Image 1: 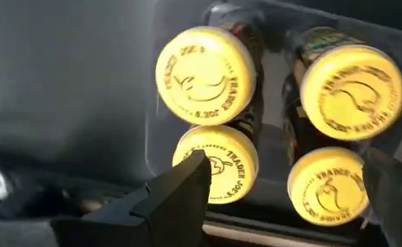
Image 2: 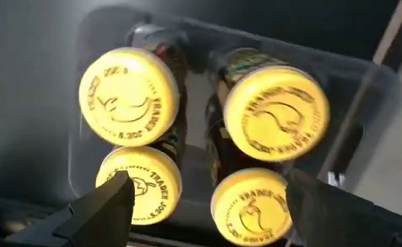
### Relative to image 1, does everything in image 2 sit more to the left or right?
Left.

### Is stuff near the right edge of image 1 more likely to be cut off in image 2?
No.

